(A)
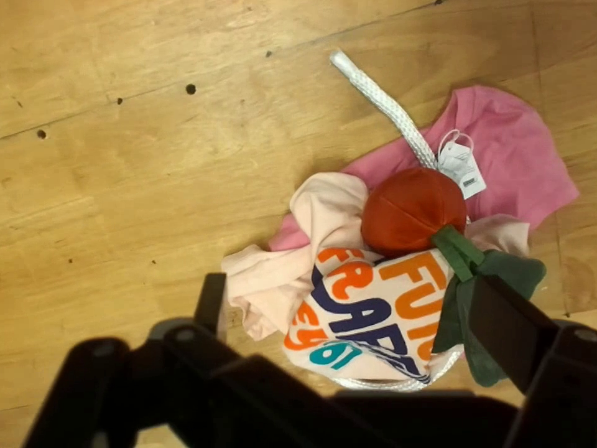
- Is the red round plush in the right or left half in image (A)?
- right
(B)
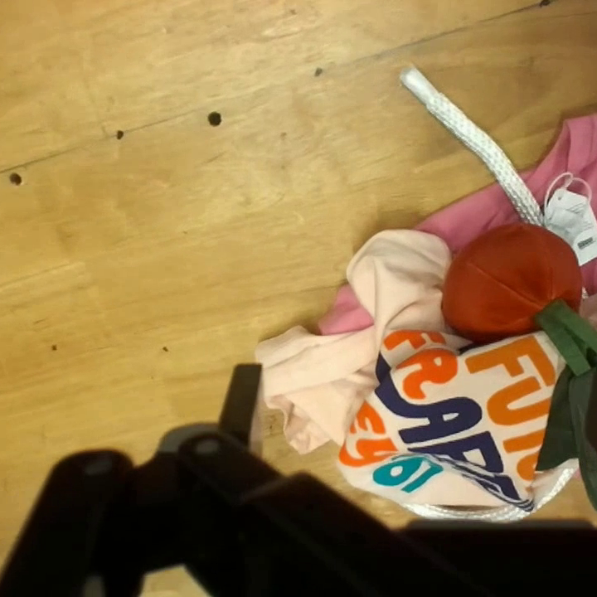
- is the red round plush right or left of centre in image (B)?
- right
